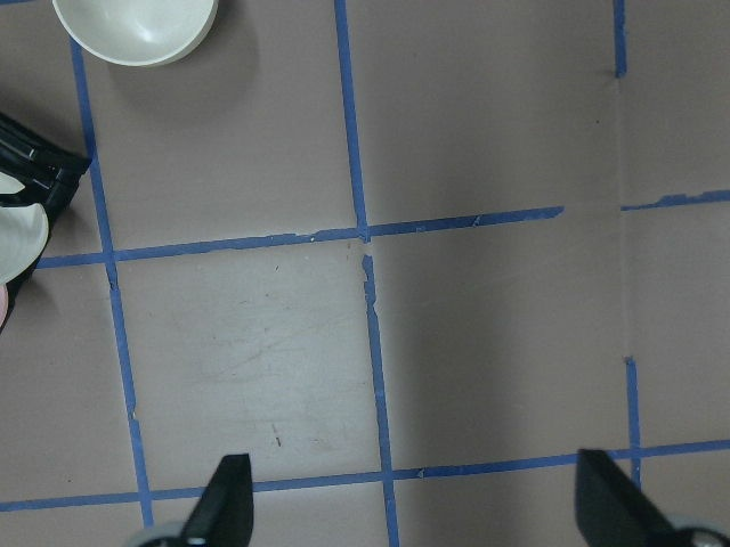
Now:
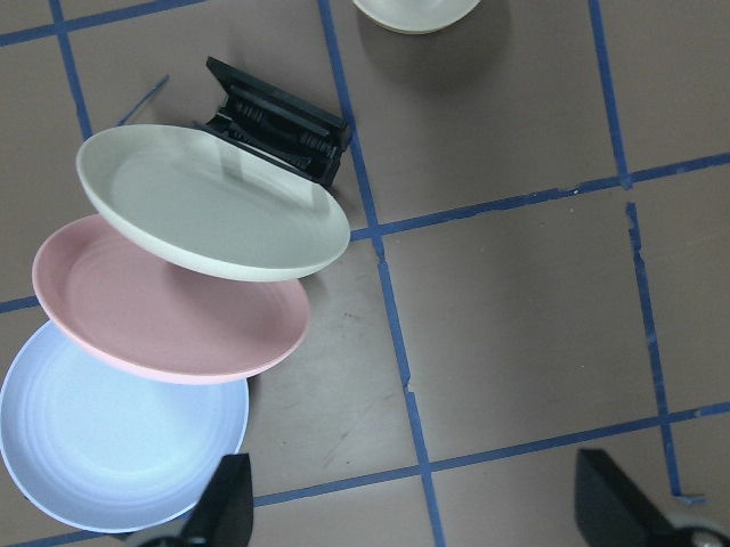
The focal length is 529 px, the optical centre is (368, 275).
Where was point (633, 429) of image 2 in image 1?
[356, 481]
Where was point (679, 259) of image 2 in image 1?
[413, 318]
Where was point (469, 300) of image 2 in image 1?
[199, 335]
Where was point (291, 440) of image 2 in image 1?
[15, 453]
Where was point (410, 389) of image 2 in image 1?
[134, 417]
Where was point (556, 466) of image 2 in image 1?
[276, 509]
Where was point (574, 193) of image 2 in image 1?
[311, 240]
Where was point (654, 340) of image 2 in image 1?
[382, 395]
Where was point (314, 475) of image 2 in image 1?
[35, 490]
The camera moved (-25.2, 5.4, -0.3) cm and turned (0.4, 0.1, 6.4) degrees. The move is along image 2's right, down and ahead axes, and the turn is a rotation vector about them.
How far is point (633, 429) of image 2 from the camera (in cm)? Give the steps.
Match in image 1: (356, 481)
Lens distortion: small
Without the rotation = (356, 481) rotated by (-0.4, -0.1, -6.4) degrees = (378, 485)
Parallax in x = 378 - 633 = -255 px
Pixels from centre = 378 - 368 = 10 px
Depth = (focal length · move right - pixels from centre · move ahead) / parallax = (529 · (-25.2) - 10 · (-0.3)) / (-255) = (-13330.8 - (-3)) / (-255) = -13327.8 / (-255) = 52.3 cm
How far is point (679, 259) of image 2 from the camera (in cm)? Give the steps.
Match in image 1: (413, 318)
Lens distortion: small
Without the rotation = (413, 318) rotated by (-0.4, -0.1, -6.4) degrees = (417, 316)
Parallax in x = 417 - 679 = -262 px
Pixels from centre = 417 - 368 = 49 px
Depth = (focal length · move right - pixels from centre · move ahead) / parallax = (529 · (-25.2) - 49 · (-0.3)) / (-262) = (-13330.8 - (-14.7)) / (-262) = -13316.1 / (-262) = 50.8 cm
